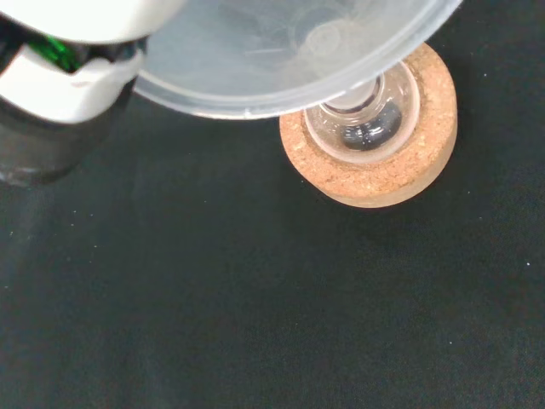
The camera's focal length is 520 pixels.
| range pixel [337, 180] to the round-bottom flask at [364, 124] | 27 millimetres |
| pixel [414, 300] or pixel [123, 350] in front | pixel [414, 300] |
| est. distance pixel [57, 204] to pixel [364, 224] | 186 millimetres |
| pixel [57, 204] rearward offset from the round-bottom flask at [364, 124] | 90 millimetres |
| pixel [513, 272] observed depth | 228 millimetres |
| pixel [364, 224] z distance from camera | 253 millimetres |
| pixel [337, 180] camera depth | 230 millimetres |
